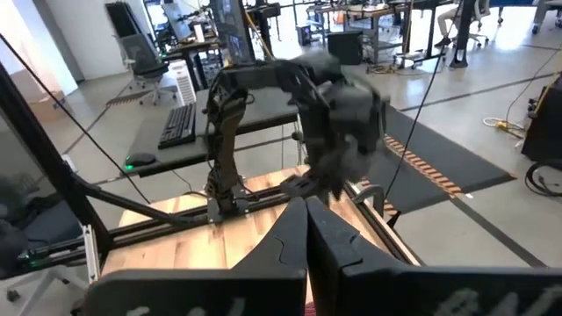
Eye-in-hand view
Judge whether the point at (x=513, y=145) lies more than 4.8 ft away from the camera. Reply YES or NO. Answer: YES
What's the camera depth reading for the point at (x=248, y=149)? Use a full sentence. Answer: The z-distance from the camera to the point at (x=248, y=149) is 9.9 ft.
What's the distance from my viewpoint to the point at (x=258, y=159)? Use a full sentence. Answer: Relative to the camera, the point at (x=258, y=159) sits at a depth of 9.3 ft.
Can you see whether the point at (x=301, y=89) or the point at (x=353, y=40) is farther from the camera? Use a full sentence. Answer: From the camera's viewpoint, the farther of the point at (x=301, y=89) and the point at (x=353, y=40) is the point at (x=353, y=40).
the point at (x=549, y=197) further from lens than the point at (x=342, y=39)
Reply YES or NO. Answer: NO
How far is the point at (x=258, y=159) away from the point at (x=549, y=197)? Use a full sentence. Answer: Going straight from the point at (x=258, y=159) to the point at (x=549, y=197) covers 7.3 ft.
